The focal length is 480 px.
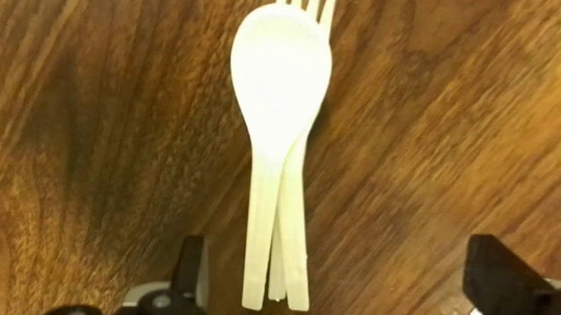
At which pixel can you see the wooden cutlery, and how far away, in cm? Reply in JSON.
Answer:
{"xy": [261, 213], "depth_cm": 21.5}

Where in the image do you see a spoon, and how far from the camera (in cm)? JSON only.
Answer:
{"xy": [278, 68], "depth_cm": 19.5}

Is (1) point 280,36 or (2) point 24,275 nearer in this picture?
(1) point 280,36

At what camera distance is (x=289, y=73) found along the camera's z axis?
0.20 m

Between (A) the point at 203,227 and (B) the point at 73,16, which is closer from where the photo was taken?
(B) the point at 73,16

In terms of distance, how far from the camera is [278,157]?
0.21 meters

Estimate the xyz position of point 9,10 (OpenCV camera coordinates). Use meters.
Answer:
(-0.099, -0.054, 0.174)

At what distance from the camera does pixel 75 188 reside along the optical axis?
20.5cm

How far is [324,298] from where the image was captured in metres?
0.25

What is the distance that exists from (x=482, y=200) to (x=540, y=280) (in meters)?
0.12

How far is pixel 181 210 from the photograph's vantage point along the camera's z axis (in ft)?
0.72

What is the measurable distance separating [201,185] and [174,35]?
0.07 m

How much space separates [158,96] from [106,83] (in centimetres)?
2.1

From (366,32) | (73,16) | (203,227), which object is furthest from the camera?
(203,227)

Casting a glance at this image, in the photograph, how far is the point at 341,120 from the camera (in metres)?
0.21

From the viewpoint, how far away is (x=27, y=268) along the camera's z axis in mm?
216

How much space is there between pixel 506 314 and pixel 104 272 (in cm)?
17.2

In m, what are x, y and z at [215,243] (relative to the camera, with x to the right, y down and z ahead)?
(-0.032, 0.041, 0.228)

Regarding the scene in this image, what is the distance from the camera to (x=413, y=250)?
0.822 ft
